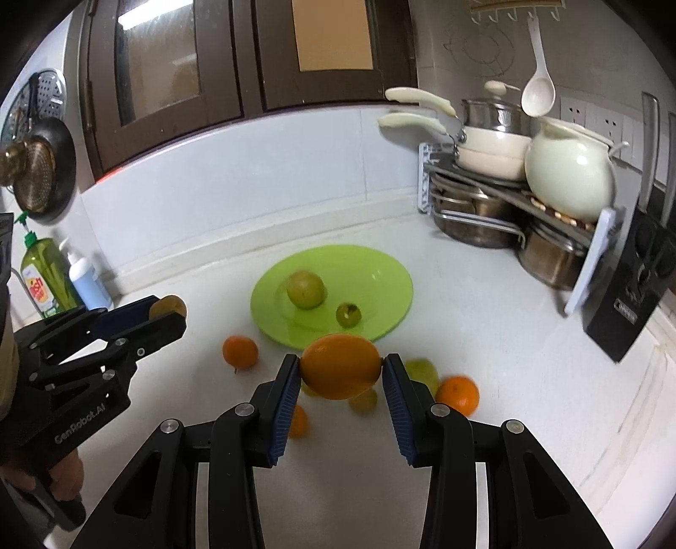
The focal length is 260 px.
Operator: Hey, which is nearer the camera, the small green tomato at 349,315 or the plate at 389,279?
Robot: the small green tomato
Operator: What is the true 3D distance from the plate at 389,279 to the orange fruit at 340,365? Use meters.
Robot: 0.266 meters
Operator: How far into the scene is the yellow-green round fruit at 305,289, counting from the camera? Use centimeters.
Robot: 31.8 centimeters
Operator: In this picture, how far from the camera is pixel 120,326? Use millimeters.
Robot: 125 millimeters
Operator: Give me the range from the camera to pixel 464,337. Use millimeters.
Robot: 285 millimeters
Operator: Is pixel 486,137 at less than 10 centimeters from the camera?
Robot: no
